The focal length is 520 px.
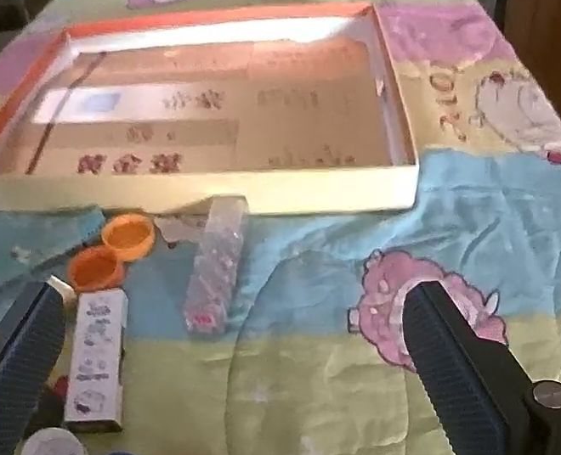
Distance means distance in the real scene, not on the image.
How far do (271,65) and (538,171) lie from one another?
9.04 inches

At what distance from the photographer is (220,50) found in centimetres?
44.7

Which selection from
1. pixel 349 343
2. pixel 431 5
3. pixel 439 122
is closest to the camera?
pixel 349 343

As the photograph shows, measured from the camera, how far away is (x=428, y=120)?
1.180 feet

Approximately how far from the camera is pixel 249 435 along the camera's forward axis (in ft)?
0.711

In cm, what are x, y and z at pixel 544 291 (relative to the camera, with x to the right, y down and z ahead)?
(14.0, 3.8, 25.4)

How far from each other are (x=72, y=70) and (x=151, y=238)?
0.822 feet

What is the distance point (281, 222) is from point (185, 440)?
0.449 ft

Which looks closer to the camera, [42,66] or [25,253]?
[25,253]

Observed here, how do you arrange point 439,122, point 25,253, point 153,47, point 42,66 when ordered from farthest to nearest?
point 153,47
point 42,66
point 439,122
point 25,253

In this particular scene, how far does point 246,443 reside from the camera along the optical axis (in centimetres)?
21.3

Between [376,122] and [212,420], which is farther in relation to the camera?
[376,122]

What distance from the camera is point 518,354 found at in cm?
23.2

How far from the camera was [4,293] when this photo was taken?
0.274 m

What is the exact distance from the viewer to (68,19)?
21.94 inches

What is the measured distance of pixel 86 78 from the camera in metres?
0.430

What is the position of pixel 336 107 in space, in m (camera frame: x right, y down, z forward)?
(0.041, -0.086, 0.372)

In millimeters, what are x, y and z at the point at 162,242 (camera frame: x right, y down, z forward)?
(-68, 9, 299)

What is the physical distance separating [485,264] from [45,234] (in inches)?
10.22

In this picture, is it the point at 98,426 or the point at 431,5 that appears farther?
the point at 431,5

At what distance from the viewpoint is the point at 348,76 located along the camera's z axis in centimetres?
39.7

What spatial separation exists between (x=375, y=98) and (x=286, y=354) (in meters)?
0.214

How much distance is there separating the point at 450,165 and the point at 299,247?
0.384ft
